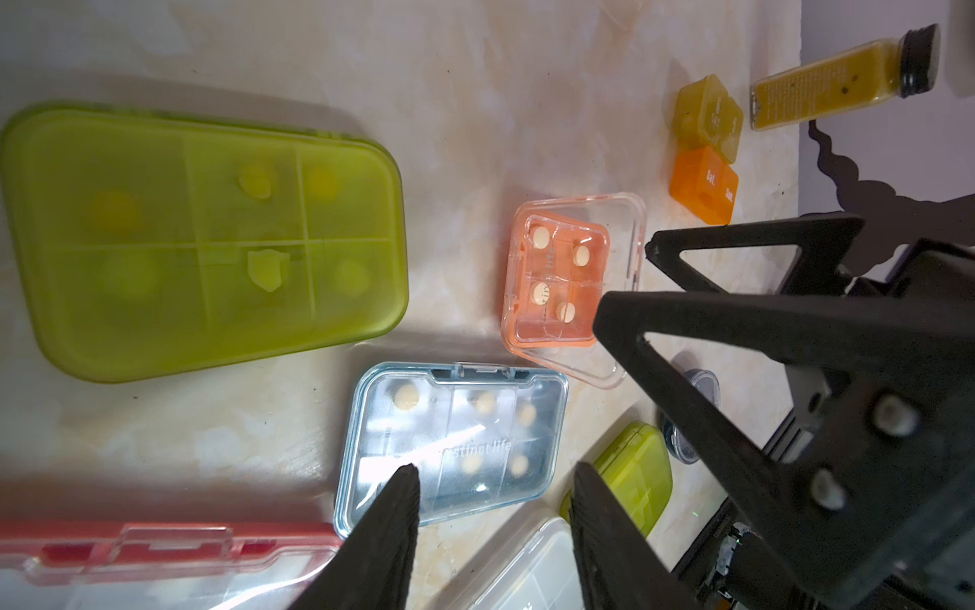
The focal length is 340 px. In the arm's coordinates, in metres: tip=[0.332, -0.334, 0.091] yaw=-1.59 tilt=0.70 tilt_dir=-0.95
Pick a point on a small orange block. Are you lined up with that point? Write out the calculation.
Small orange block: pixel (706, 181)
Going straight down, the gripper lands at: (412, 417)
Offset right in the picture ~ 0.230 m
Offset up in the picture ~ 0.119 m
Picture right, in the arm's axes = (cos(yaw), sin(yaw)) = (cos(-1.59), sin(-1.59)) = (-0.019, -1.000)
Picture up, in the arm's axes = (-sin(yaw), cos(yaw)) = (1.000, -0.019)
Move = offset right * picture right + offset up * picture up = 0.230 * (-0.019, -1.000) + 0.119 * (1.000, -0.019) = (0.115, -0.232) m
Target = tip + move = (0.332, -0.334) + (0.115, -0.232) = (0.447, -0.566) m
Distance to move = sqrt(0.115**2 + (-0.232)**2) = 0.259 m
Lined up (within 0.02 m)? 0.259 >= 0.02, so no
